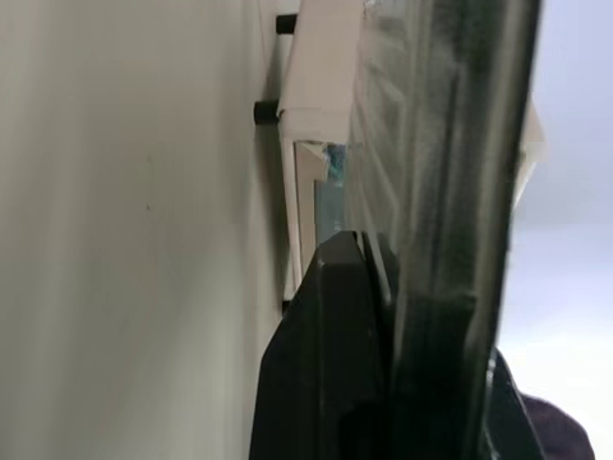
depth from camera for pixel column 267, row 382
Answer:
2.5 inches.
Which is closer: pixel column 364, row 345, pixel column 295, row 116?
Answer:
Pixel column 364, row 345.
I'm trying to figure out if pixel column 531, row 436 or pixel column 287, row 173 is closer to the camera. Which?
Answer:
Pixel column 531, row 436.
